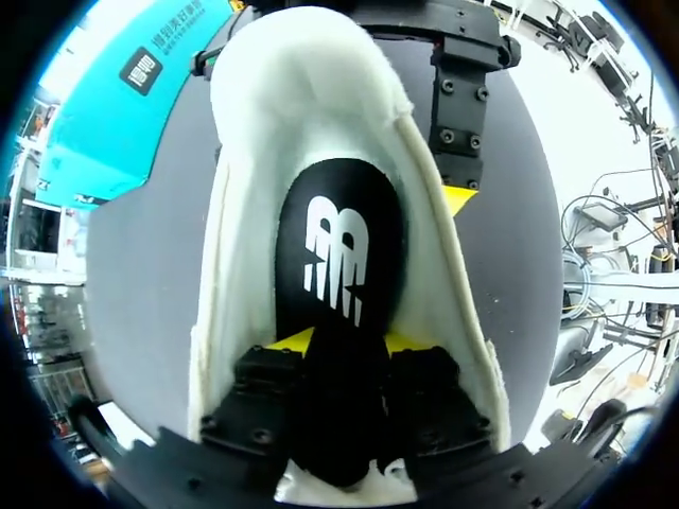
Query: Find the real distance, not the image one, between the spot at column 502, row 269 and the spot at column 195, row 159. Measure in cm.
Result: Straight line: 27.0 centimeters.
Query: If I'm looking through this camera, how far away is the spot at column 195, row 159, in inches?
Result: Roughly 6.4 inches from the viewpoint.
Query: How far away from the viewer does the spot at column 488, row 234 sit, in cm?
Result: Its depth is about 13.0 centimeters.
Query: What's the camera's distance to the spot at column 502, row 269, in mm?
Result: Approximately 127 millimeters.
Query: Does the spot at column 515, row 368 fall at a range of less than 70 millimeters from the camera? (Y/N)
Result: N.
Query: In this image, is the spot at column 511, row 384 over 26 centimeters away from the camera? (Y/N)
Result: N.
